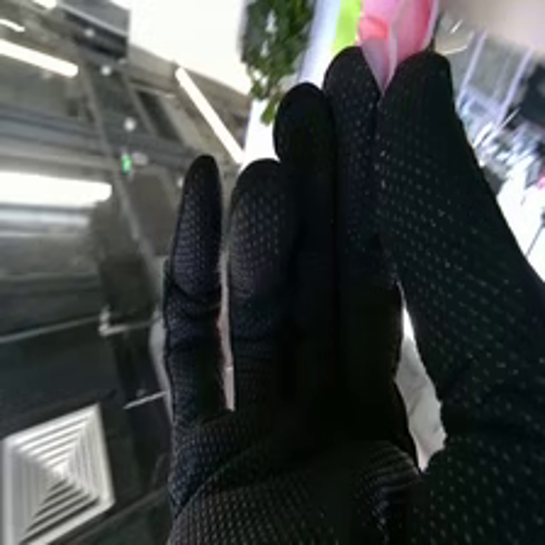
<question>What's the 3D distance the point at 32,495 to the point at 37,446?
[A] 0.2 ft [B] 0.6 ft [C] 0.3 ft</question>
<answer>B</answer>
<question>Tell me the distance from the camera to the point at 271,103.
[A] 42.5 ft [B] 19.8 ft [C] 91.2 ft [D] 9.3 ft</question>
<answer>D</answer>
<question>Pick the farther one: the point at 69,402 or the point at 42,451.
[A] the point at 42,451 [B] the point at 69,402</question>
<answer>B</answer>
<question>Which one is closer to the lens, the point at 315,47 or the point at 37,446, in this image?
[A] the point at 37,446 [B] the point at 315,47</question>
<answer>A</answer>
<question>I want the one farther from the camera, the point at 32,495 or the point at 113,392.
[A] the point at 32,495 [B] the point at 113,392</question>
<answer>B</answer>
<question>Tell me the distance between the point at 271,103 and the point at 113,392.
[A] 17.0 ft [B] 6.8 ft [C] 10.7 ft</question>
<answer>B</answer>
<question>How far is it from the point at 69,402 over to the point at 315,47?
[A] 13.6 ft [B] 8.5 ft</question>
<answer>B</answer>
